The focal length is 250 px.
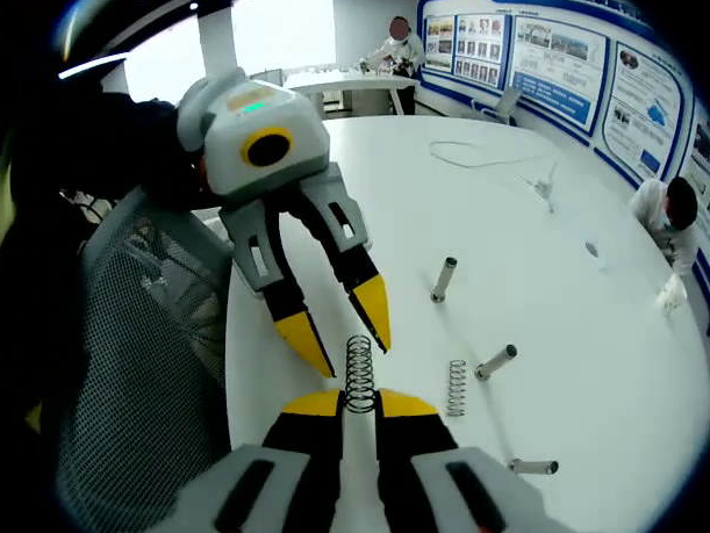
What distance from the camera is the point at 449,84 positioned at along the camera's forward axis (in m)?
2.81

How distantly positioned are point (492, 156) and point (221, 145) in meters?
0.63

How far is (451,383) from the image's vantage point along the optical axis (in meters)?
0.19

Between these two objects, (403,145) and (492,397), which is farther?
(403,145)

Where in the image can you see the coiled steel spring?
[359, 373]

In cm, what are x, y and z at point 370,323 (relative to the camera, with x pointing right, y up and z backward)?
(0.9, -3.5, -14.7)

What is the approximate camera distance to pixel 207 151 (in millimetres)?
96

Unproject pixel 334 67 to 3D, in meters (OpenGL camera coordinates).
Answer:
(-0.388, 3.475, -3.214)

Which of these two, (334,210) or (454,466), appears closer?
(454,466)

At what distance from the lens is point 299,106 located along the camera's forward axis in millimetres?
99

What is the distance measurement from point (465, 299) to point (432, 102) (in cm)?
451.7

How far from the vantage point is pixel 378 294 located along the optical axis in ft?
0.49

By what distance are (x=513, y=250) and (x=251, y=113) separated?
34.4 cm

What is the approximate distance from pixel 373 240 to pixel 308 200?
0.17 meters

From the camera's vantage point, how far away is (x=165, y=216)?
217mm

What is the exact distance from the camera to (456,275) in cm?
27.1

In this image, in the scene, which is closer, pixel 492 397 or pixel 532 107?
pixel 492 397

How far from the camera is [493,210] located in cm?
35.5
